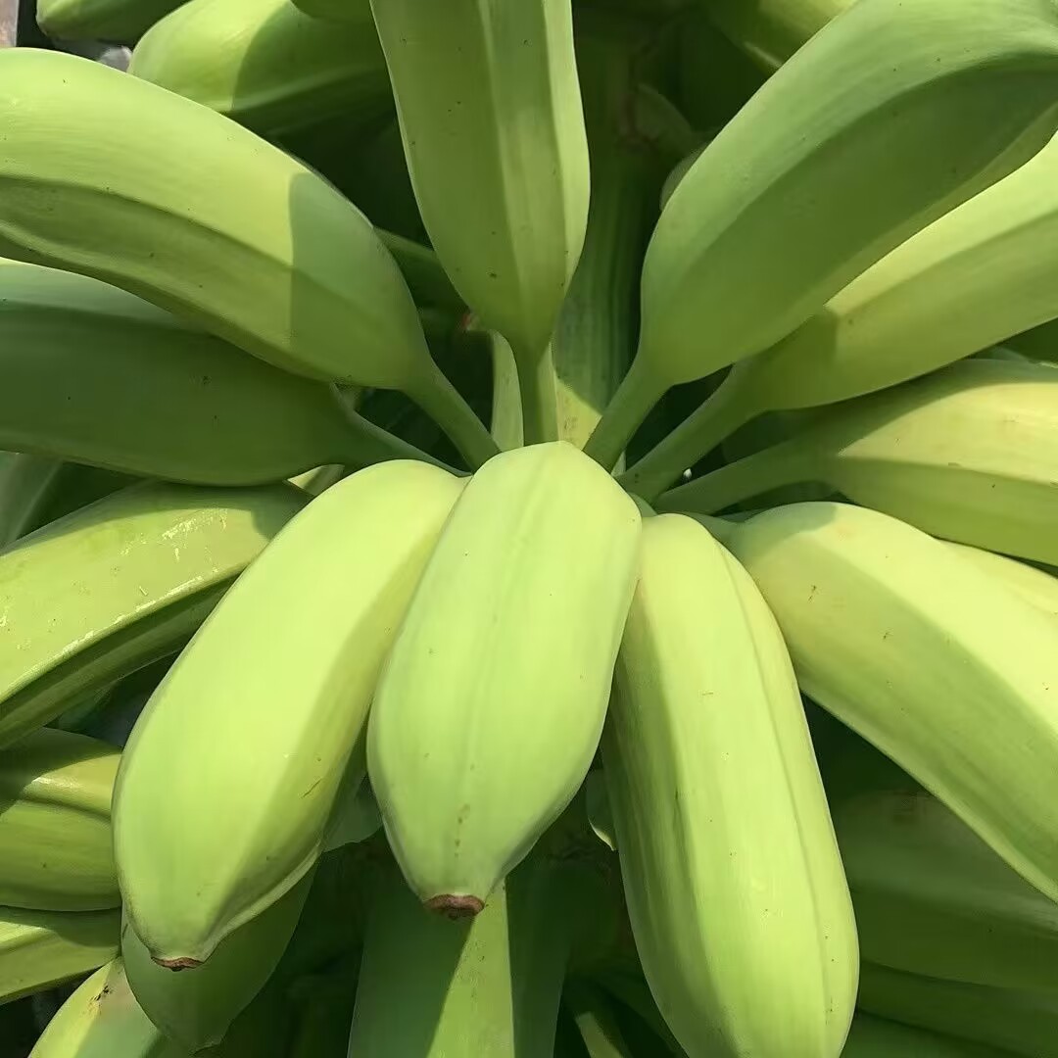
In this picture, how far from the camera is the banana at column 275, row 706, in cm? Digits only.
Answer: 31.6
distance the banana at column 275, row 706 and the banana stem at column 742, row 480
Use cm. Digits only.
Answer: 14.2
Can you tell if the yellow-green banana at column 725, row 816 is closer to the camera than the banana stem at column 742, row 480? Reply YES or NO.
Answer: YES
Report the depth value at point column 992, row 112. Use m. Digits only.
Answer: 0.318
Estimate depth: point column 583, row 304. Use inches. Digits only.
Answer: 18.2
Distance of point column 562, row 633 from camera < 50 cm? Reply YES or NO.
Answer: YES
